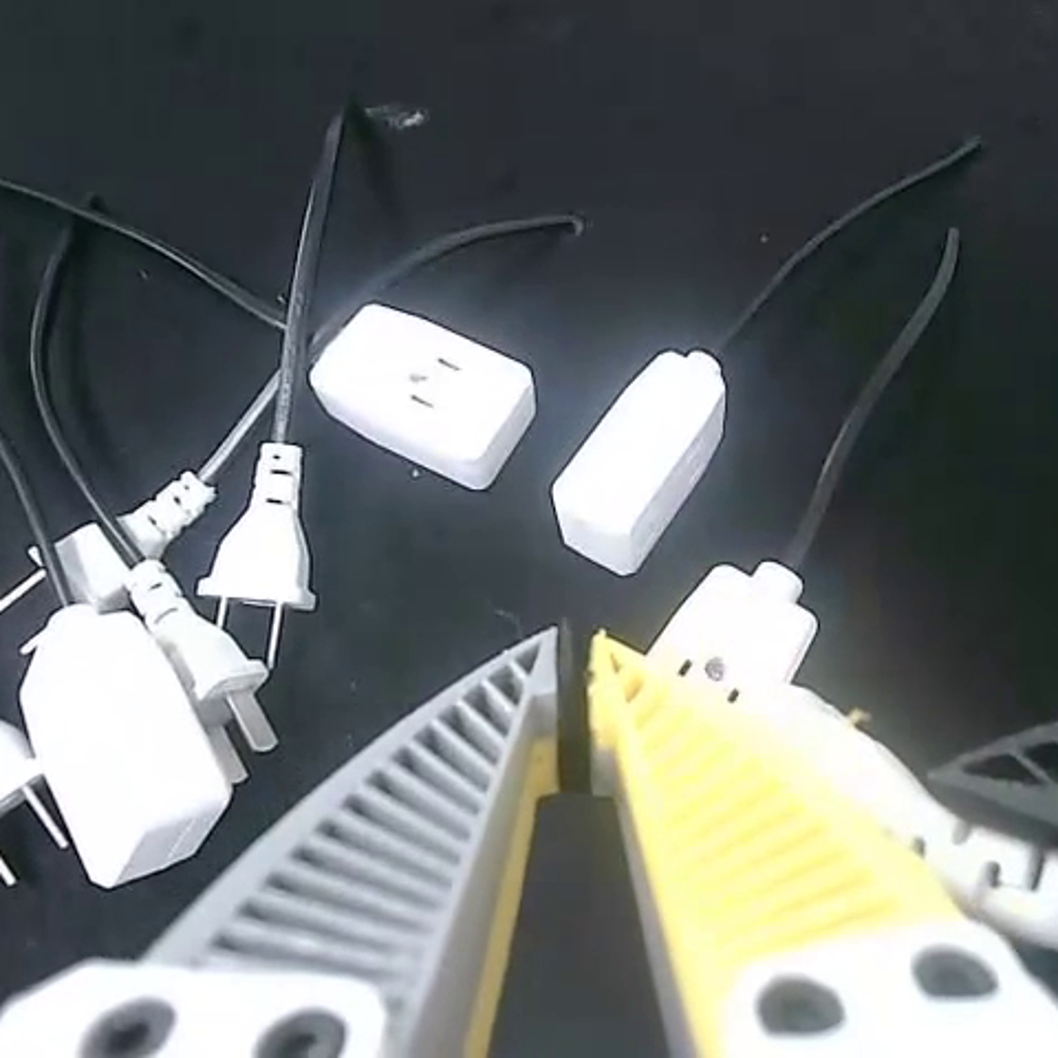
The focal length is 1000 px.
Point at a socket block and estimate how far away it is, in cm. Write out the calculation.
Location: (426, 391)
Edges: (324, 345), (521, 438)
Apparent span = √((521 − 324)² + (438 − 345)²) = 218 px
Physical span ≈ 5.3 cm
Distance = focal length × physical span / apparent span = 1000 × 5.3 / 218 = 24.3 cm
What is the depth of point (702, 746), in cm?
9.7
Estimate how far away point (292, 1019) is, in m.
0.066
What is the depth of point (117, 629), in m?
0.208
